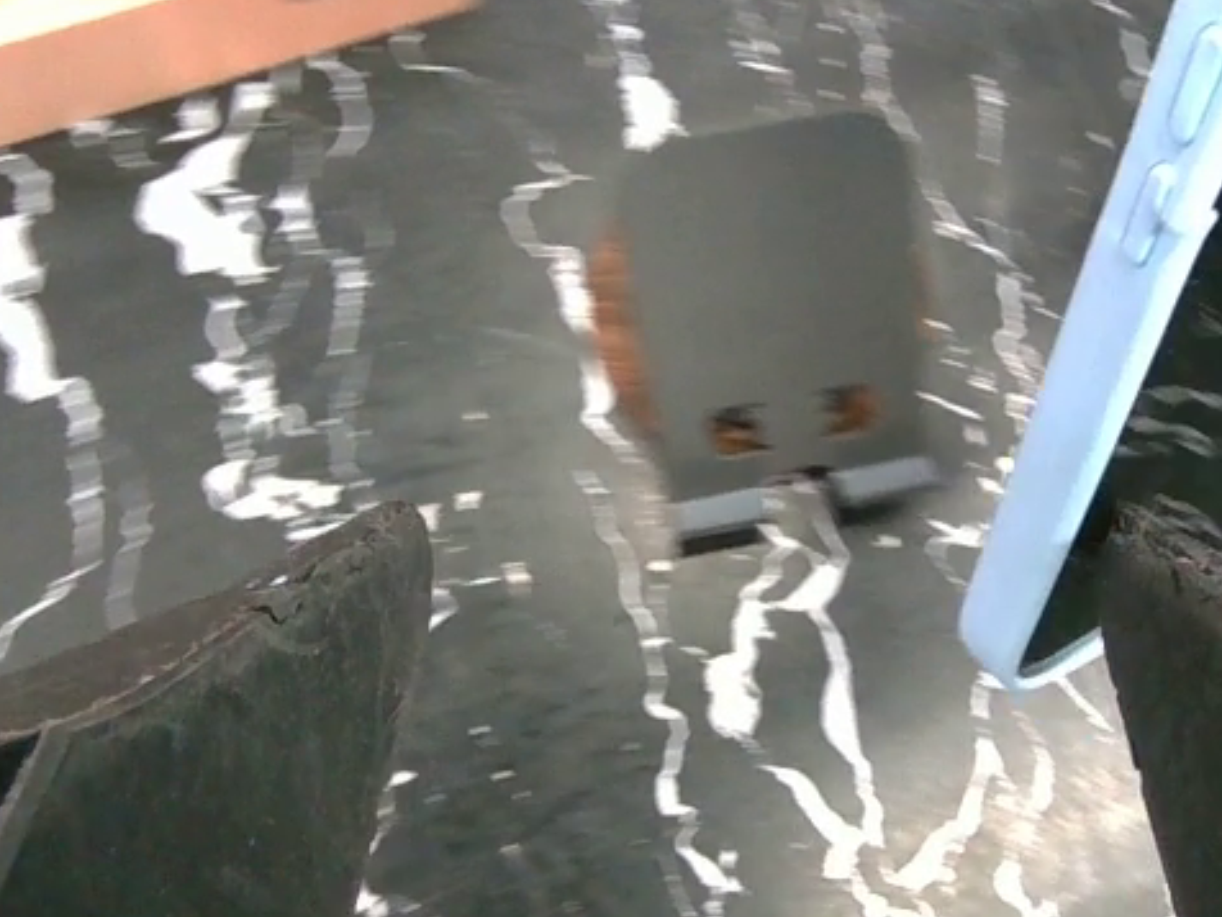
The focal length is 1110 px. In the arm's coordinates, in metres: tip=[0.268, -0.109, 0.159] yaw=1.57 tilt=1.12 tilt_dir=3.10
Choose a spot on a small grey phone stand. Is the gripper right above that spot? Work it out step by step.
Small grey phone stand: at (774, 327)
Spot straight below the gripper: (716, 600)
Error right in the image ~ 0.011 m
Error up in the image ~ 0.060 m
Image right, in the arm's axes = (cos(yaw), sin(yaw)) = (cos(1.57), sin(1.57)) = (0.001, 1.000)
Image up, in the arm's axes = (-sin(yaw), cos(yaw)) = (-1.000, 0.001)
Move = error right * image right + error up * image up = 0.011 * (0.001, 1.000) + 0.060 * (-1.000, 0.001) = (-0.060, 0.011) m
Target = tip + move = (0.268, -0.109) + (-0.060, 0.011) = (0.208, -0.098) m
Distance to move = sqrt((-0.060)**2 + 0.011**2) = 0.061 m
Lined up (within 0.02 m)? 0.061 >= 0.02, so no
